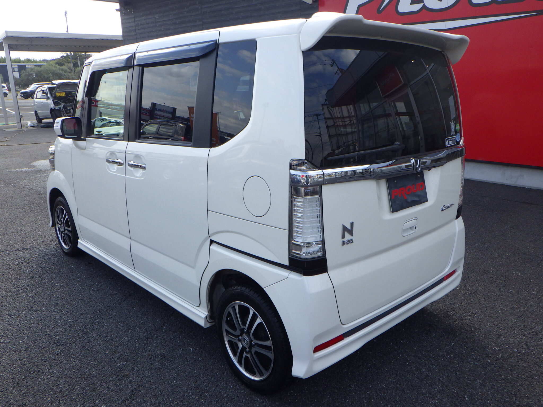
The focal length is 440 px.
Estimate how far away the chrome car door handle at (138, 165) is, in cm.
263.8
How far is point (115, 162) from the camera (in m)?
2.841
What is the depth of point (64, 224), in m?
3.843
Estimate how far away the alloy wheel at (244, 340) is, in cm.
210.9
